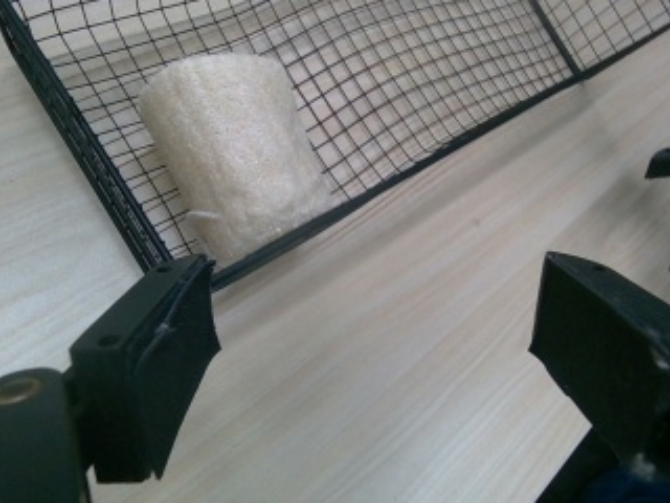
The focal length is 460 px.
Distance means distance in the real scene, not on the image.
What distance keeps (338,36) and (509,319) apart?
0.209 meters

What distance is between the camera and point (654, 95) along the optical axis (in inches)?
16.00

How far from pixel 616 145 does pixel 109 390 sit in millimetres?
415

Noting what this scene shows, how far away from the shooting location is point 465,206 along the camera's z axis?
29.3cm

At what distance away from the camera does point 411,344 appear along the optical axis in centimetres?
25.5

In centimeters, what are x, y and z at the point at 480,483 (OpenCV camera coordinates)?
(8.1, 12.9, 25.3)

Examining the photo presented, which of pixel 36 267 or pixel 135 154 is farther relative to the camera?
pixel 135 154

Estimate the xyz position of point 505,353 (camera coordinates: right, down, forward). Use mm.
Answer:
(105, 62, 279)

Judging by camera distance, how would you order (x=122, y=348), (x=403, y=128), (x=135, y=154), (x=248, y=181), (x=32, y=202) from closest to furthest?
(x=122, y=348)
(x=248, y=181)
(x=32, y=202)
(x=135, y=154)
(x=403, y=128)

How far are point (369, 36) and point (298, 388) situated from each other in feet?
0.736

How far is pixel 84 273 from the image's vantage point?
200mm

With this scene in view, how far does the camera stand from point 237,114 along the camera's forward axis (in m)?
0.178

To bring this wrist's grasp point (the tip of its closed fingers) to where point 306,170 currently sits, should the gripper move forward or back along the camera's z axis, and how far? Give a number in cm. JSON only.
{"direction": "forward", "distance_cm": 7.2}

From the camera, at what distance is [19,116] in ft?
0.670

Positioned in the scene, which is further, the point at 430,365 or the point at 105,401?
the point at 430,365

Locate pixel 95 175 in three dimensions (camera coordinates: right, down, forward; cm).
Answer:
(-11.0, -3.5, 20.7)

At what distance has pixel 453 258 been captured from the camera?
28.0 centimetres

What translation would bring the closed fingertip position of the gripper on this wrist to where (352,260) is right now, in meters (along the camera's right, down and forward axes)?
(0.001, -0.002, 0.139)

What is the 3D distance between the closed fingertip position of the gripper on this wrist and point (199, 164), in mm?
98

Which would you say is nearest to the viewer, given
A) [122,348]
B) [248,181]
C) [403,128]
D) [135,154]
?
[122,348]

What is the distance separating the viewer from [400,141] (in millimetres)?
285

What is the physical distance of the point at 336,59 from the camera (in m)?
0.283

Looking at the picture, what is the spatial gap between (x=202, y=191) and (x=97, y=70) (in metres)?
0.102

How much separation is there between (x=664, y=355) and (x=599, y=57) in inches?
16.16

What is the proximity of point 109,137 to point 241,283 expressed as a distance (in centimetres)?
9.5

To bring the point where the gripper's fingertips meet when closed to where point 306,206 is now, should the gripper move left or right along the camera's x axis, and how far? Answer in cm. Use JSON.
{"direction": "left", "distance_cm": 2.0}

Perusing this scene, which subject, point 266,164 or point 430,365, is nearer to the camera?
point 266,164
